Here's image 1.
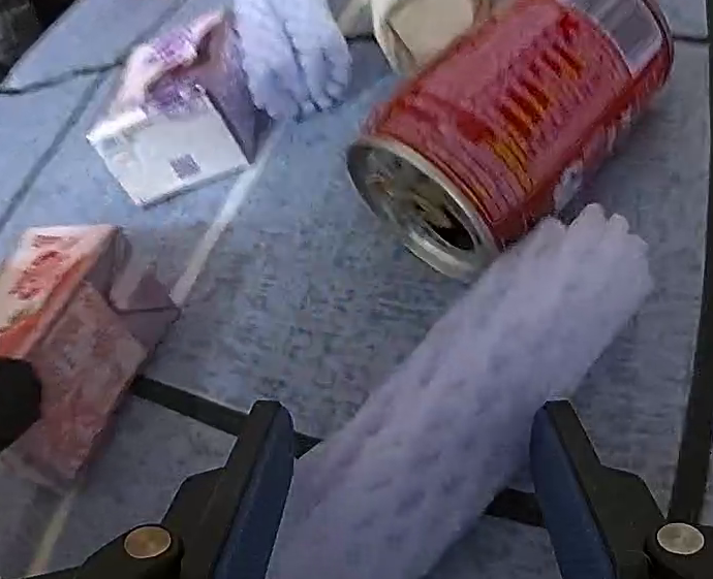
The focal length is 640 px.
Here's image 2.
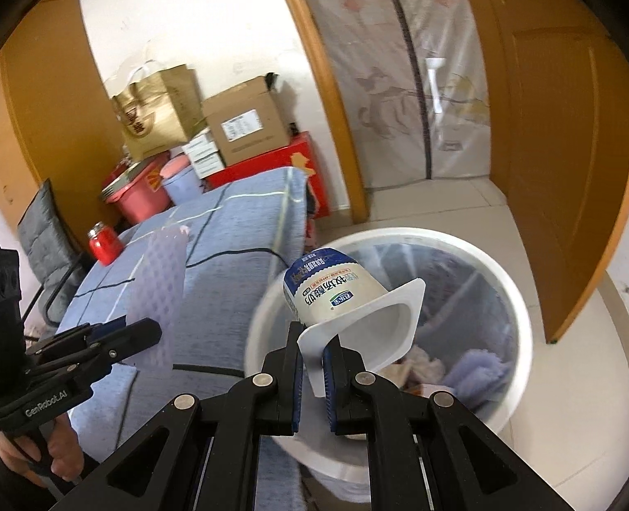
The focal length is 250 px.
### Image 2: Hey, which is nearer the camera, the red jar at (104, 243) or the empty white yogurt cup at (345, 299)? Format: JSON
{"estimate": "empty white yogurt cup"}

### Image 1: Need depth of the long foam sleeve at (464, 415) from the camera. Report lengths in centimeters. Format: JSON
{"estimate_cm": 11.6}

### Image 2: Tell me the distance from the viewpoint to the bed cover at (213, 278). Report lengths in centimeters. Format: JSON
{"estimate_cm": 29.4}

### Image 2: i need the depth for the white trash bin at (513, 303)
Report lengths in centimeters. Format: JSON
{"estimate_cm": 15.7}

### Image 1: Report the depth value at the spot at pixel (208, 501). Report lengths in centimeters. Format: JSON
{"estimate_cm": 9.1}

